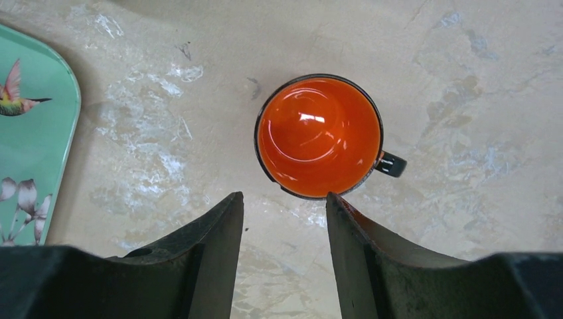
Estimate how far the green tray near (40,92) sits to the left or right of the gripper tips.
Options: right 217 millimetres | left 217 millimetres
Answer:
left 217 millimetres
Tell me if the orange mug near (319,127) is further right than the fingers.
Options: Yes | No
Answer:
Yes
